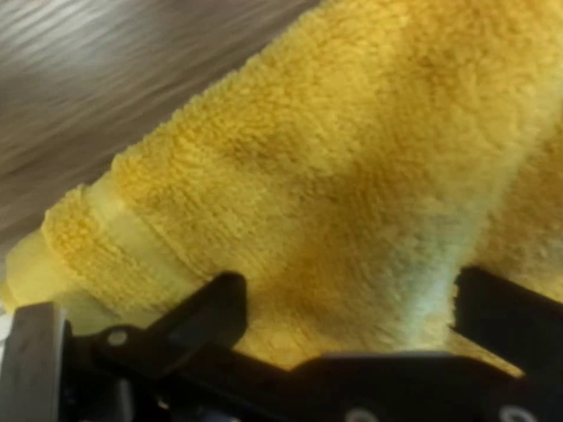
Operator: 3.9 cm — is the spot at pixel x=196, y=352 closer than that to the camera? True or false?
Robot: false
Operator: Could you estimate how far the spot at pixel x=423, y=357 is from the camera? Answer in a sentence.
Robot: The distance from the camera to the spot at pixel x=423, y=357 is 8.9 cm.
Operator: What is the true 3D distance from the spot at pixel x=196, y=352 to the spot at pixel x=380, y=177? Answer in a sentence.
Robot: The 3D distance between the spot at pixel x=196, y=352 and the spot at pixel x=380, y=177 comes to 7.0 cm.
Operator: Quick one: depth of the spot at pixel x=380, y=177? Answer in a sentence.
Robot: The depth at the spot at pixel x=380, y=177 is 12.5 cm.
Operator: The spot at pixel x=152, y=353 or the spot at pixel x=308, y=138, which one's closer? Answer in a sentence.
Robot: In the depth comparison of the spot at pixel x=308, y=138 and the spot at pixel x=152, y=353, the closer one is the spot at pixel x=152, y=353.
